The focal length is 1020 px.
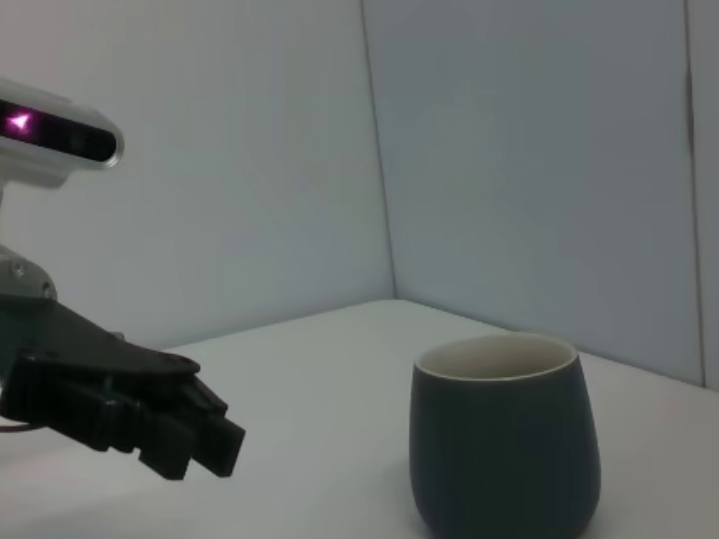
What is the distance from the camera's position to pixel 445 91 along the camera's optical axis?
2.877ft

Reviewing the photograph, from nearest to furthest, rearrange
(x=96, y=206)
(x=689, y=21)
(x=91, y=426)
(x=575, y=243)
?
(x=91, y=426) → (x=689, y=21) → (x=575, y=243) → (x=96, y=206)

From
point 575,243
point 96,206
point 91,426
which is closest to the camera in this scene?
point 91,426

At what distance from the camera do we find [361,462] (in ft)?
2.005

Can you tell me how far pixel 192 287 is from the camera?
36.58 inches

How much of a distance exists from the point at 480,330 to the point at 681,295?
0.704ft

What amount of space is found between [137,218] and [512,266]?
1.086 ft

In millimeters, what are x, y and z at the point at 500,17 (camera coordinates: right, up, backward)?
(110, 197, -794)

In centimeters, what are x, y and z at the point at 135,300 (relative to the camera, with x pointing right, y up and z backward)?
(-19.9, -2.8, -90.6)

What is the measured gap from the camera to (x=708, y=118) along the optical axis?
0.637 meters

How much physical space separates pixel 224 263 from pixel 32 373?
525 millimetres

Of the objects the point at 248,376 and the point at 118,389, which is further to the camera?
the point at 248,376

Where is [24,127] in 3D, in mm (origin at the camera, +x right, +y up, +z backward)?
(-158, 67, -477)

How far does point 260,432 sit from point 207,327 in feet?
0.910

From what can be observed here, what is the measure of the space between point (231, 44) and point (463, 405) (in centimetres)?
53.6

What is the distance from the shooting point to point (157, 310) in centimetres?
91.7

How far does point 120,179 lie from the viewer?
0.889 m

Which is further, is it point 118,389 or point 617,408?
point 617,408

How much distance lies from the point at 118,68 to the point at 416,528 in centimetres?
52.4

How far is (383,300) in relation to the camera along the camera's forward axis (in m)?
1.014

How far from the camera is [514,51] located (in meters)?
0.787

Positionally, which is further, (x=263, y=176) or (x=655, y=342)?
(x=263, y=176)

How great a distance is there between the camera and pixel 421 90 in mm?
908
